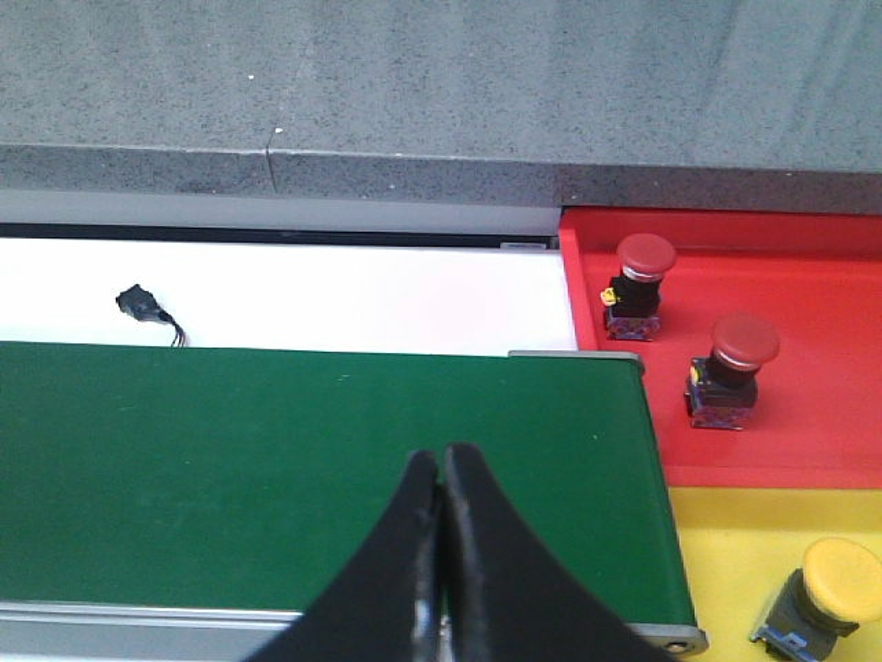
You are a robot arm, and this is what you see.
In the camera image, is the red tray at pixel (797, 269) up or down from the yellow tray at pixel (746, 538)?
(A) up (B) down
A
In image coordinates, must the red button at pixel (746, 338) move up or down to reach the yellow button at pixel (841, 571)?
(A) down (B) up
A
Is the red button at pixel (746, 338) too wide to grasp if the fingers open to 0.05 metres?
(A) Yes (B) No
B
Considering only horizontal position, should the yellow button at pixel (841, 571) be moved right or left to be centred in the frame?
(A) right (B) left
B
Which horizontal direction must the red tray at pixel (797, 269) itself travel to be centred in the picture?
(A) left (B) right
A
